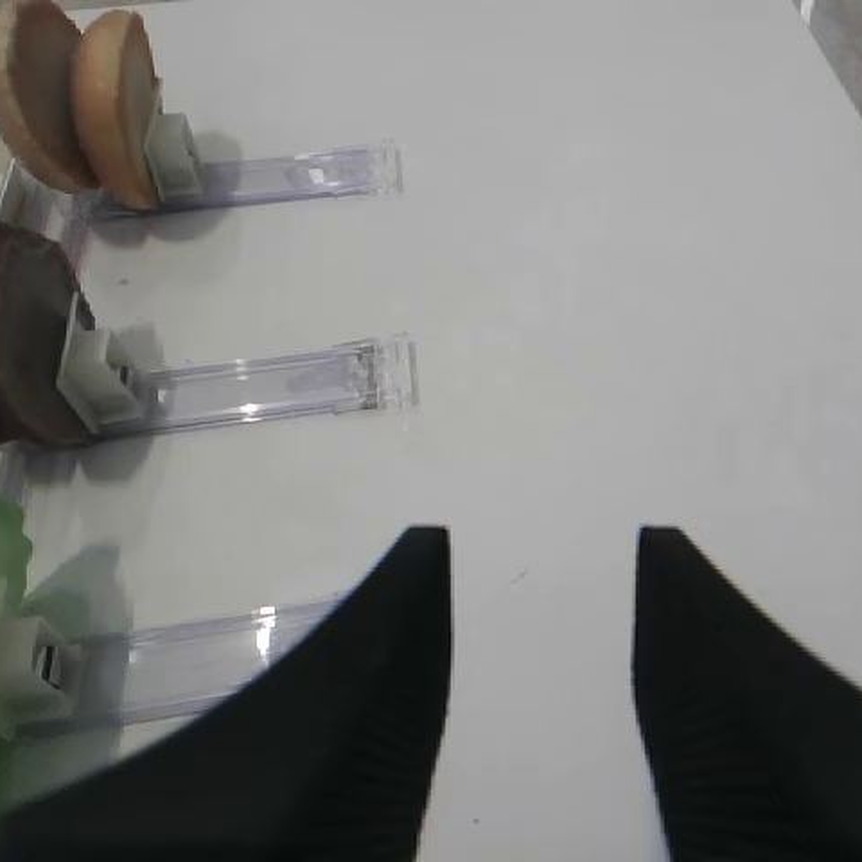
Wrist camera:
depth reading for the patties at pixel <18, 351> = 32.8 centimetres.
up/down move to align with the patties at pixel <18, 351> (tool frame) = 3.5 centimetres down.
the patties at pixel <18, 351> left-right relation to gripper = Left.
